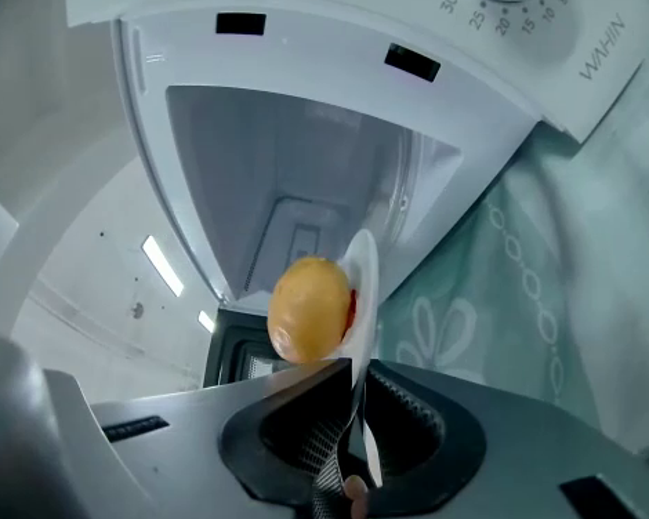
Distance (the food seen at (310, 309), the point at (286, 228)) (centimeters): 30.5
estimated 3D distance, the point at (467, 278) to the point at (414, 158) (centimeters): 10.9
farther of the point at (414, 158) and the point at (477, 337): point at (414, 158)
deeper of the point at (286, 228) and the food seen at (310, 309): point at (286, 228)
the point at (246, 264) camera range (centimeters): 32.9
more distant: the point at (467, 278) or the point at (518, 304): point at (467, 278)
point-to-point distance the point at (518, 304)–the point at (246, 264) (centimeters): 33.6
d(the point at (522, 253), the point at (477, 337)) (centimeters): 6.7
